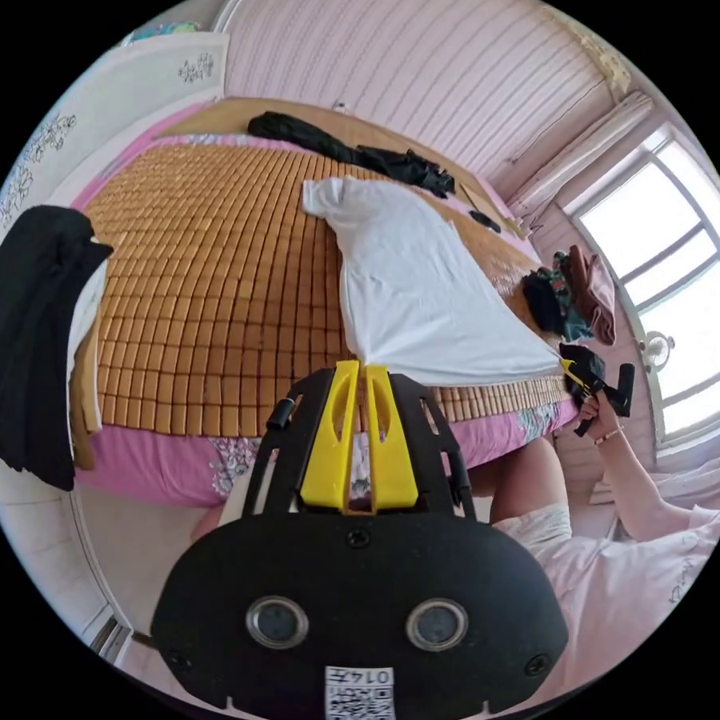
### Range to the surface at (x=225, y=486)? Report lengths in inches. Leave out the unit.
10.2

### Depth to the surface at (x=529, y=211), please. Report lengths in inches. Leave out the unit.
63.6

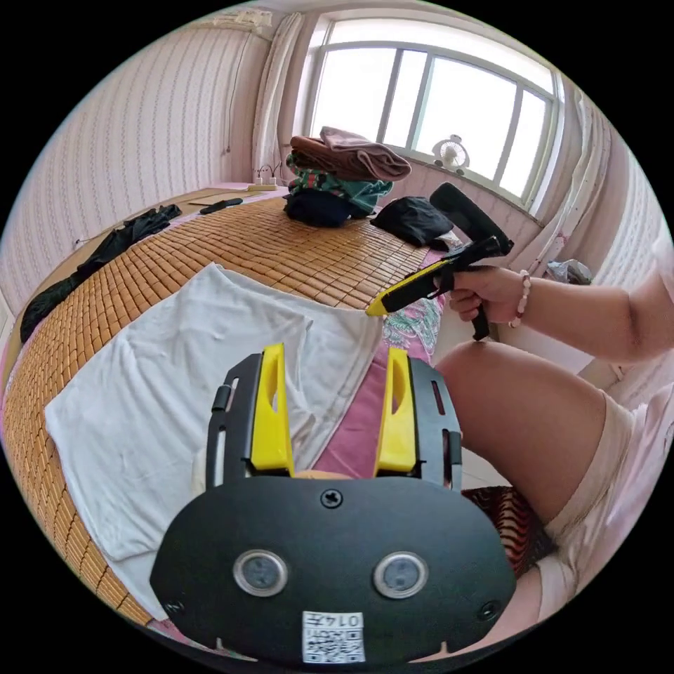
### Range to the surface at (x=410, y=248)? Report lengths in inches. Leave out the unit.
24.7

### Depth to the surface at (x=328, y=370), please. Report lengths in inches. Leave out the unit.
10.2

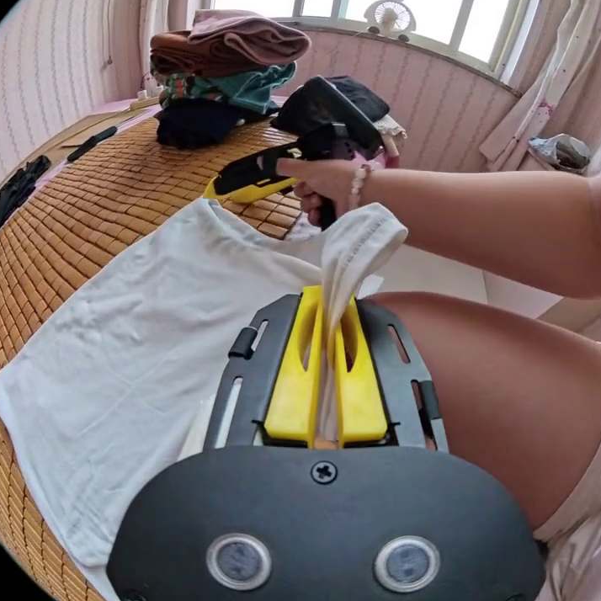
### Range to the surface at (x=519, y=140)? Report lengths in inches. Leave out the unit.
29.5

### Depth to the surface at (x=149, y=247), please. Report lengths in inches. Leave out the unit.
12.2

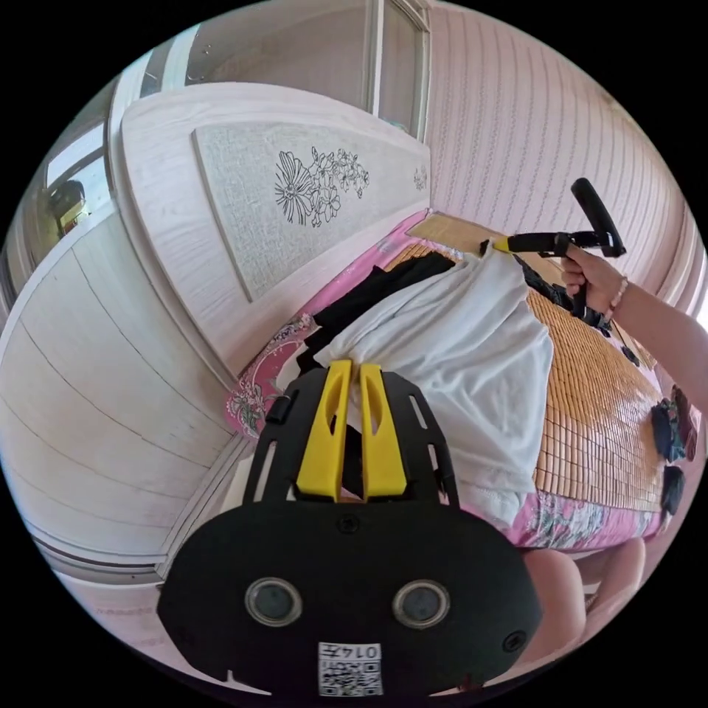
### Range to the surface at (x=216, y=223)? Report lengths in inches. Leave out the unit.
8.7

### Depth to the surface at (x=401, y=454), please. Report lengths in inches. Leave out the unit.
2.7

